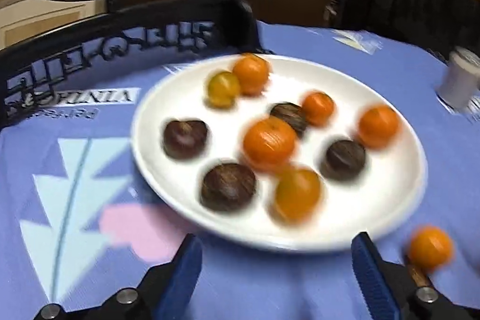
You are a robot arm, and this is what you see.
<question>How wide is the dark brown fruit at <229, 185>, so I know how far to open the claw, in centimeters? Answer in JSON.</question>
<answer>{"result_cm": 3.7}</answer>
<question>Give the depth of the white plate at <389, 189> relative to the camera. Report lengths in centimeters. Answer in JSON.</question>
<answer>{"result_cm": 23.3}</answer>
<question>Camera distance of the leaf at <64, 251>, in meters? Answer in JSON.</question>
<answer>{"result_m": 0.156}</answer>
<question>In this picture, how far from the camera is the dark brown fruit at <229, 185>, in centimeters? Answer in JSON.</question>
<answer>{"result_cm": 18.9}</answer>
